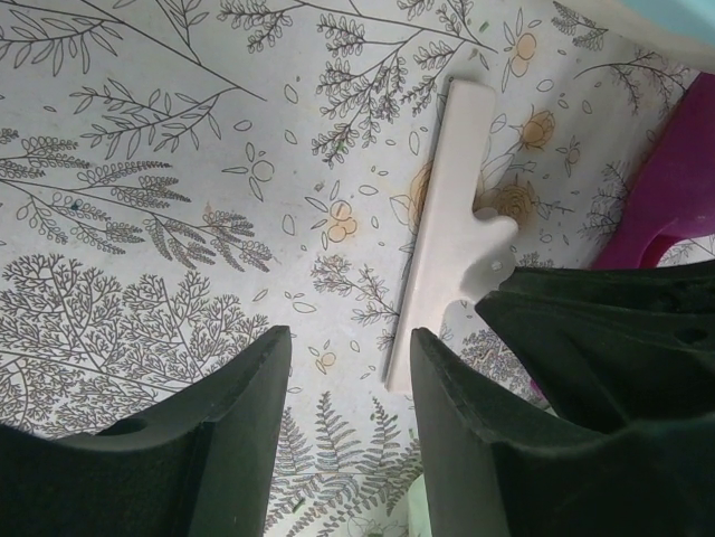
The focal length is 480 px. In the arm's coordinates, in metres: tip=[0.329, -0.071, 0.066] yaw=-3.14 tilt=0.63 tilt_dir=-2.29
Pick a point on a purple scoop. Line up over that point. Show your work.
Purple scoop: at (695, 190)
Spot straight below the gripper: (289, 265)
Offset right in the picture ≈ 0.205 m
Offset up in the picture ≈ 0.019 m
Picture right, in the arm's axes = (cos(yaw), sin(yaw)) = (cos(-3.14), sin(-3.14)) = (-1.000, -0.002)
Picture up, in the arm's axes = (-sin(yaw), cos(yaw)) = (0.002, -1.000)
Move = offset right * picture right + offset up * picture up = 0.205 * (-1.000, -0.002) + 0.019 * (0.002, -1.000) = (-0.205, -0.019) m
New position = tip + move = (0.329, -0.071) + (-0.205, -0.019) = (0.124, -0.090) m
Length of the move = sqrt((-0.205)^2 + (-0.019)^2) = 0.206 m
Already lined up (within 0.02 m)? 0.206 >= 0.02, so no
